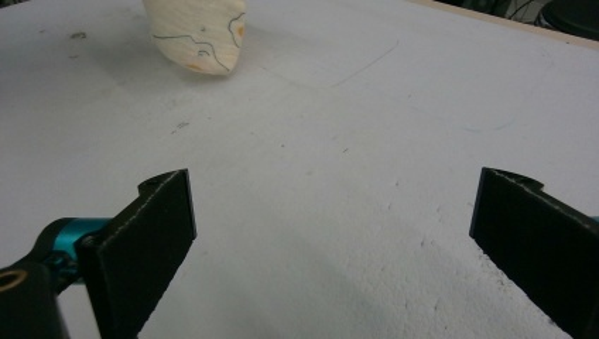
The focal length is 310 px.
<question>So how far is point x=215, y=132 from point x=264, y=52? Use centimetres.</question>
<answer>approx. 12.7 centimeters</answer>
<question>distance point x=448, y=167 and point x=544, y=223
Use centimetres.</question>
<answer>approx. 13.9 centimeters</answer>
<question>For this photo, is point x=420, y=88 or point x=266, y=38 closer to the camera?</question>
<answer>point x=420, y=88</answer>
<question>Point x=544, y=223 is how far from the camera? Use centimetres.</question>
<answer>approx. 6.9 centimeters</answer>
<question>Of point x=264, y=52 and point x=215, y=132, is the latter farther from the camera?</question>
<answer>no</answer>
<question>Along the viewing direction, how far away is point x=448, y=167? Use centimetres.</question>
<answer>approx. 20.1 centimeters</answer>
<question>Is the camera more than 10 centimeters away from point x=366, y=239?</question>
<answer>yes</answer>
